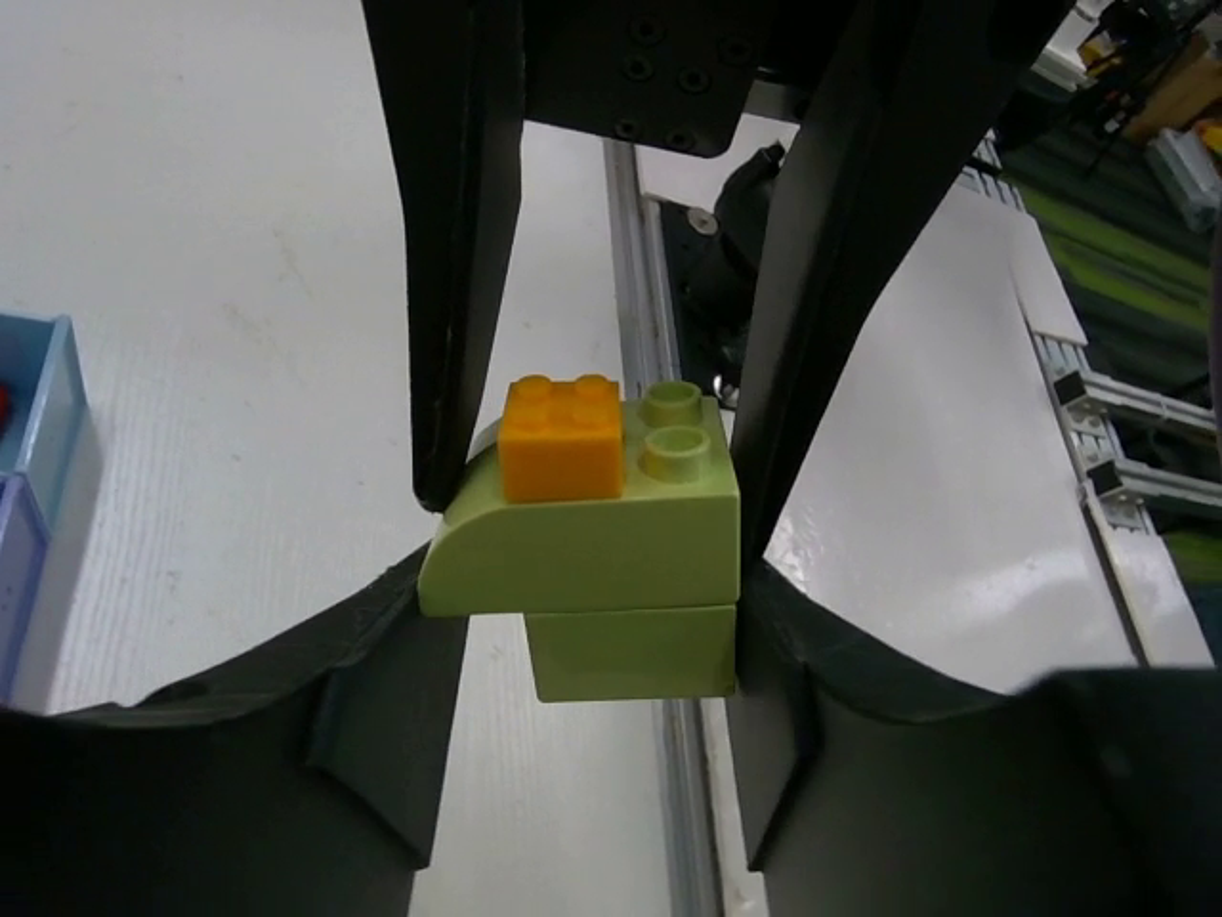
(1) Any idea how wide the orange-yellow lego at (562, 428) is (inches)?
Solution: 0.6in
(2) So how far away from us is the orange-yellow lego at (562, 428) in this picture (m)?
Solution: 0.101m
